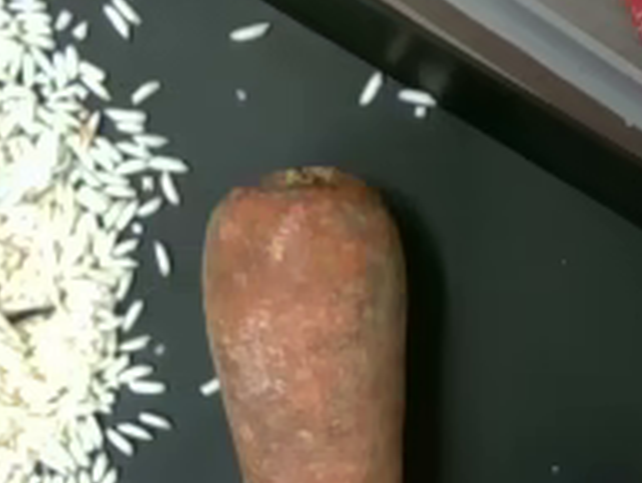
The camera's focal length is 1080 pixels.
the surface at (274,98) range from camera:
208 millimetres
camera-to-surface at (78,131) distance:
214 millimetres
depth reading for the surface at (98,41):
213 millimetres
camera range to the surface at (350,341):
180 millimetres
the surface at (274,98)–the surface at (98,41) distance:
34 millimetres
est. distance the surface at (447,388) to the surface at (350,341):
37 millimetres
